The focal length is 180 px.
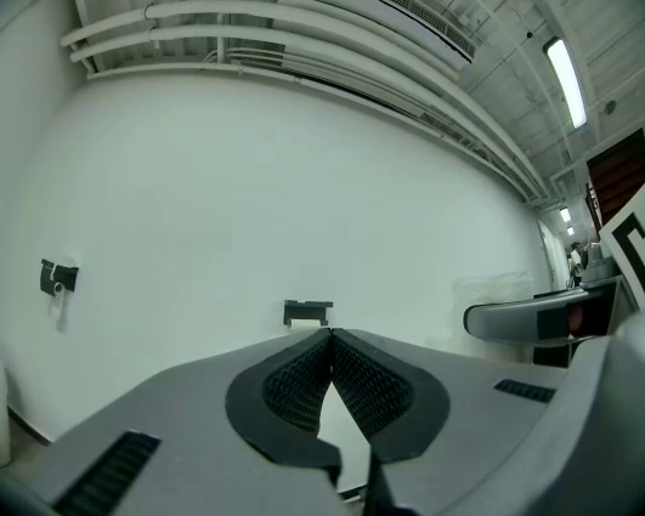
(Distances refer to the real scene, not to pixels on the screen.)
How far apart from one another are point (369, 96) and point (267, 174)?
3.943 feet

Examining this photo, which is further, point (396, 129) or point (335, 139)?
point (396, 129)

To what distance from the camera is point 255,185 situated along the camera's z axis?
0.803 metres

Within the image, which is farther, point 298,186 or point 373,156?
point 373,156

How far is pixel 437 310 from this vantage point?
98.5cm

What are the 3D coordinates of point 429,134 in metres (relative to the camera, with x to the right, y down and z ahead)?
(1.067, -1.225, 1.426)

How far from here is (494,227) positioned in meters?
1.469

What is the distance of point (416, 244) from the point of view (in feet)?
3.382

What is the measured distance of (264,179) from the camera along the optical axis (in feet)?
2.700

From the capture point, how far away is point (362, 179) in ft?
3.319

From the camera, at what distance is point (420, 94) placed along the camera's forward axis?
982 millimetres

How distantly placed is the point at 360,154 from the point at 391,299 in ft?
2.953

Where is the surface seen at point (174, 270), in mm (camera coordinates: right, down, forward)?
(-596, 59, 632)

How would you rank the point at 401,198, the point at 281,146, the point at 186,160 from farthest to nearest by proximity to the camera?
the point at 401,198 → the point at 281,146 → the point at 186,160

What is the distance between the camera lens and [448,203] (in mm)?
1251

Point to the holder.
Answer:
(307, 313)

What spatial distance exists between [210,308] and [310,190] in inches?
27.64

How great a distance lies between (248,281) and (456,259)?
1318 millimetres
